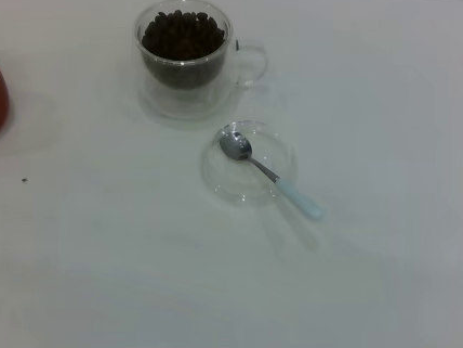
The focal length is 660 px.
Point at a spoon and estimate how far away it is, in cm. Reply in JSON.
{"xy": [235, 144], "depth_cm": 60.0}
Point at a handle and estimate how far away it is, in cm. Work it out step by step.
Location: (302, 202)
Opposite edges: (278, 179), (321, 218)
Apparent span = sqrt((321 - 278)^2 + (218 - 179)^2) = 58 px
Actual span ≈ 5.3 cm
Distance from the camera = focal length * actual span / apparent span = 660 * 5.3 / 58 = 60.3 cm
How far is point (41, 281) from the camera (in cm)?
52.6
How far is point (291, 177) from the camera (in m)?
0.585
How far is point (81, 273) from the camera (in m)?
0.530
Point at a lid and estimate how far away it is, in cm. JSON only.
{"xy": [235, 180], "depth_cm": 58.2}
